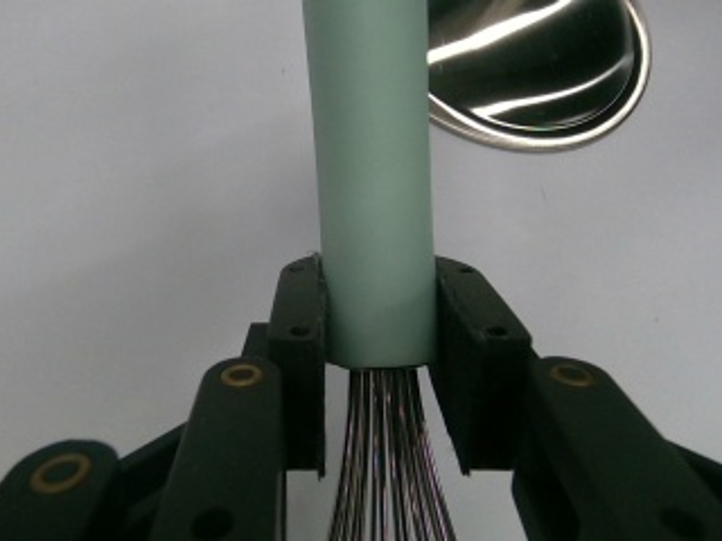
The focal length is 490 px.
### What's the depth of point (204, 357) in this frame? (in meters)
Approx. 0.150 meters.

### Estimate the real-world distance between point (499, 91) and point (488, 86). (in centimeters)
Approx. 0.5 centimeters.

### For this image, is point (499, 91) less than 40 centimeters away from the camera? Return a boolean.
True

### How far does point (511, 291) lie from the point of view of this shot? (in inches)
Approx. 7.2 inches.

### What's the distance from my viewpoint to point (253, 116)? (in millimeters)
Approx. 180 millimeters.

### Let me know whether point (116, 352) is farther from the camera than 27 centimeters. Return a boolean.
False

